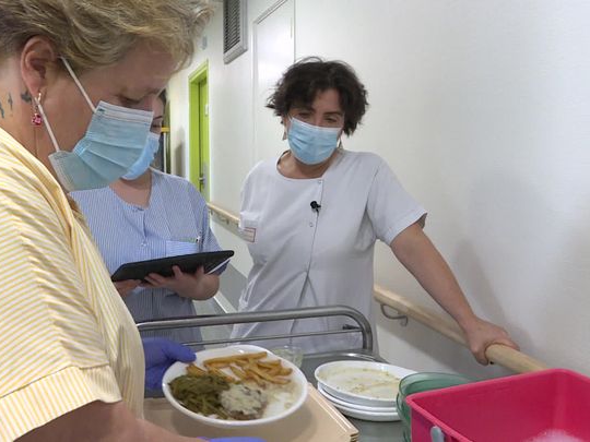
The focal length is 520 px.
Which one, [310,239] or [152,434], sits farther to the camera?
[310,239]

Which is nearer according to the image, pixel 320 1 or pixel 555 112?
pixel 555 112

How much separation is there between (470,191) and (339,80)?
55cm

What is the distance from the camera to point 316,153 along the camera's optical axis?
1.74 metres

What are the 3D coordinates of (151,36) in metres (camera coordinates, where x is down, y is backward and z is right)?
(-0.24, -0.67, -0.19)

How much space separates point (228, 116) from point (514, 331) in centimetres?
358

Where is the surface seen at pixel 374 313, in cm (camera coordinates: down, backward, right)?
(38, -216, 32)

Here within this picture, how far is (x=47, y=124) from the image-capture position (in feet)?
2.23

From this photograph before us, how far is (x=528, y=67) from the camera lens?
1361 mm

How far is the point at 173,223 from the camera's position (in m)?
1.66

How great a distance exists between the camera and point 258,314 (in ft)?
4.46

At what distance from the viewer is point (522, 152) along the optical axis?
54.8 inches

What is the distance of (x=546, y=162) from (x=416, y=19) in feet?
2.58

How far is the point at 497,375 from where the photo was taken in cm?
154

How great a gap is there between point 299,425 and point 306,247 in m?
0.81

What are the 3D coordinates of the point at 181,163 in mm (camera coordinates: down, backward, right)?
(-802, -7089, -1569)

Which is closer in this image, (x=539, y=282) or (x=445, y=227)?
(x=539, y=282)

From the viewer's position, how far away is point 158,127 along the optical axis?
161 centimetres

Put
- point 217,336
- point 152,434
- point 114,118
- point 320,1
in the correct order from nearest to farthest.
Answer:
point 152,434 < point 114,118 < point 320,1 < point 217,336

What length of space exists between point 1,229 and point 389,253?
1.78 metres

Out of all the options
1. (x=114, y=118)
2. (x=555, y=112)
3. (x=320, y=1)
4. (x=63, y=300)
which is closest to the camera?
(x=63, y=300)

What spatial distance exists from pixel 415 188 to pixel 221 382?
45.1 inches

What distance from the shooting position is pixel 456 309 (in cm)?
146
